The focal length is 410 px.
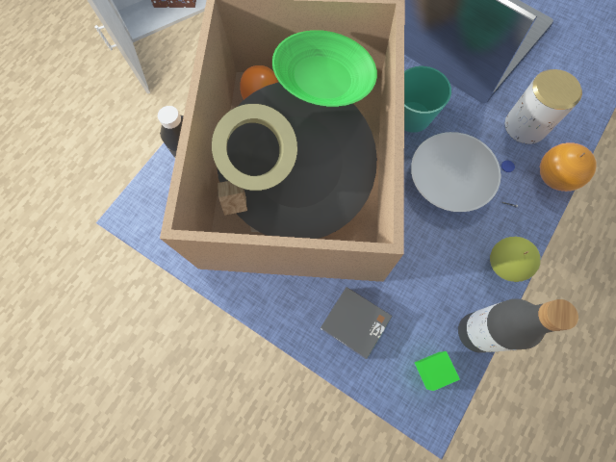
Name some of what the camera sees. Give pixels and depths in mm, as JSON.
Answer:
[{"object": "laptop", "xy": [473, 39], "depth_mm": 631}, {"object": "cup", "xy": [423, 96], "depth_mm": 733}, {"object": "bowl", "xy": [455, 171], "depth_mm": 705}]

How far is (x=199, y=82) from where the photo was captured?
0.582m

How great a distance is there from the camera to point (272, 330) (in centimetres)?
63.5

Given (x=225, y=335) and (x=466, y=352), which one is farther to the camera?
(x=225, y=335)

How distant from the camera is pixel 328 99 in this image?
1.978 ft

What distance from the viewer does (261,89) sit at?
0.621 metres

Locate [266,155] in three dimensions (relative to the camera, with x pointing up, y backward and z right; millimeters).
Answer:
(117, -635, -65)

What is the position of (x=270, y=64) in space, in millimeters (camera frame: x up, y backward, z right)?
(309, -757, -69)

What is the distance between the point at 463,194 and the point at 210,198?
1.386 ft

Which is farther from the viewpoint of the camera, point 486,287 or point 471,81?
point 471,81

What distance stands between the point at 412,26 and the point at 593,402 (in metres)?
1.411

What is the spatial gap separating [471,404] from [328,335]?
40.81 inches

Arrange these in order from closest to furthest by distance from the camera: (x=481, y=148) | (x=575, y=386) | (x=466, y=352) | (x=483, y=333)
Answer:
(x=483, y=333), (x=466, y=352), (x=481, y=148), (x=575, y=386)

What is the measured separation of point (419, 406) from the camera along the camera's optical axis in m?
0.595

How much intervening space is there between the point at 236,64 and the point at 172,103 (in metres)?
1.192

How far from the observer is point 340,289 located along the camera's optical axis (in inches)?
25.66

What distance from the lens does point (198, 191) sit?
0.607 metres

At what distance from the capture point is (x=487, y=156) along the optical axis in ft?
2.264
